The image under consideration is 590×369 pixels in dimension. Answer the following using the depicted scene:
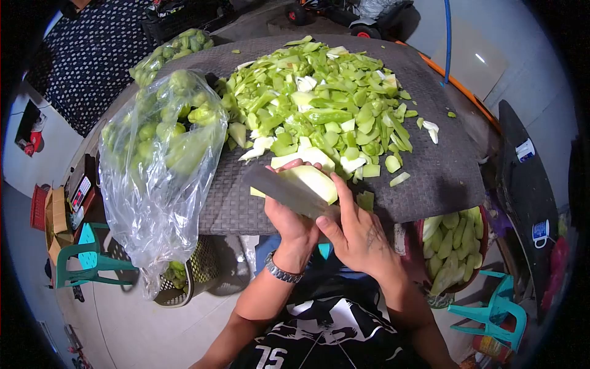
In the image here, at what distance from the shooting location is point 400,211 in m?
0.366

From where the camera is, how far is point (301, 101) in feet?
1.398

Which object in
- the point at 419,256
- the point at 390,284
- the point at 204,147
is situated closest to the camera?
the point at 390,284

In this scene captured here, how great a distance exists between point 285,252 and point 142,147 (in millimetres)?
427

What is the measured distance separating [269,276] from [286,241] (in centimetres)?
7.7

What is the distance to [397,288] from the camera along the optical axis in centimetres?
24.4

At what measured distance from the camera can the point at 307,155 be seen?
0.376 m

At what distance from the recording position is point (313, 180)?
291mm

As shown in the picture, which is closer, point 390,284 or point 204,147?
point 390,284

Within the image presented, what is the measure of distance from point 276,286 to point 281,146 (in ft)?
0.938

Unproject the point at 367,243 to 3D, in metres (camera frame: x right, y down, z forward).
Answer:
(0.107, 0.087, 0.252)

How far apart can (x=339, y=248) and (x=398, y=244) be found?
572mm

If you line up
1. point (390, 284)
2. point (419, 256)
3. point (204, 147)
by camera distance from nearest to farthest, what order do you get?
point (390, 284) < point (204, 147) < point (419, 256)

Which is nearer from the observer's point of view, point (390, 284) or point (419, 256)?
point (390, 284)

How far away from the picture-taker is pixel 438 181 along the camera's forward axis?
38.0 cm

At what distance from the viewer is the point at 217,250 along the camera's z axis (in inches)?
39.74

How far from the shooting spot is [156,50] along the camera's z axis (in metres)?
0.736

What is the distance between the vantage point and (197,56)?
573 millimetres

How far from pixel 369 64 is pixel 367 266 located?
0.552 metres

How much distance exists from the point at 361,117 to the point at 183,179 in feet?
1.339

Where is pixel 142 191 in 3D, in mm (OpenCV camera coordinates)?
(-301, 16, 288)

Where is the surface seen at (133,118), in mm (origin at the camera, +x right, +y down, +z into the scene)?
(-364, -146, 295)
